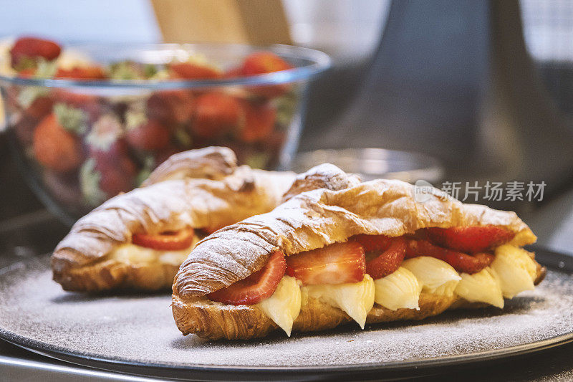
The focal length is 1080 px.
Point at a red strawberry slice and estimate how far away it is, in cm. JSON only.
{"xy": [470, 237], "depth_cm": 45.9}
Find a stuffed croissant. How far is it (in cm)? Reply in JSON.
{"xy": [352, 262], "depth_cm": 43.3}
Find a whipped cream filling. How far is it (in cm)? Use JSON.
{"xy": [408, 287], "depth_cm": 43.9}
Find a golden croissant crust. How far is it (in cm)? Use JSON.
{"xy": [312, 234], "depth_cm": 42.9}
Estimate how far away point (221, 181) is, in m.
0.531
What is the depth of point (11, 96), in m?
0.613
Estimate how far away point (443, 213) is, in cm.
45.4
